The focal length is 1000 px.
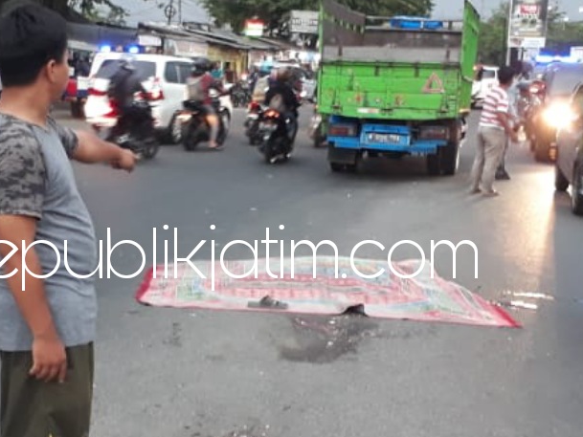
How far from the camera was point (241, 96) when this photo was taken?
35.2 metres

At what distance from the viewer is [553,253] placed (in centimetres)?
905

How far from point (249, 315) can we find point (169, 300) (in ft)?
1.95

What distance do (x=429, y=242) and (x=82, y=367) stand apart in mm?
6626

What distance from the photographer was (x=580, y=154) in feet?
36.7

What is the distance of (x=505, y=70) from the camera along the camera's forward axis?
12.7m

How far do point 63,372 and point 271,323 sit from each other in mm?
3341

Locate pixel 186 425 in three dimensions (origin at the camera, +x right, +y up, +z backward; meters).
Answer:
(-0.47, -0.92, -4.38)

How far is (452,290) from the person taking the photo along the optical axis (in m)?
7.23

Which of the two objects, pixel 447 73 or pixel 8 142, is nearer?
pixel 8 142

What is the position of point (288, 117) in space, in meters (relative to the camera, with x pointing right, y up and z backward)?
(-0.05, 1.62, -16.10)

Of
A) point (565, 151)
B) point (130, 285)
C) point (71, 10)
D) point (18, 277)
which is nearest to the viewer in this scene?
point (18, 277)

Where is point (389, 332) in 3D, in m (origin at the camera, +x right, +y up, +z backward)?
(0.59, -0.69, -6.09)

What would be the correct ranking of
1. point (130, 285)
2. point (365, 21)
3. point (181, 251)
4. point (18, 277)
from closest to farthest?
point (18, 277)
point (130, 285)
point (181, 251)
point (365, 21)

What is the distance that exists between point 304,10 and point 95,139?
4998 cm

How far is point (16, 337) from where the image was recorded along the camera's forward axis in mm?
2822

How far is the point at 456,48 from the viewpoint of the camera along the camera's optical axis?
1525 cm

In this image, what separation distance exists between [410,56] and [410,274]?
8.35 m

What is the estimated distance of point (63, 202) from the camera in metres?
2.85

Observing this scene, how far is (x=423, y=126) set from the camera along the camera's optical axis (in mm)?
14613

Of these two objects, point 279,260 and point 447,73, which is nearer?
point 279,260

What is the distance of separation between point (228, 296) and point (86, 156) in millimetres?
3533

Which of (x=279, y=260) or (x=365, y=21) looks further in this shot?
(x=365, y=21)
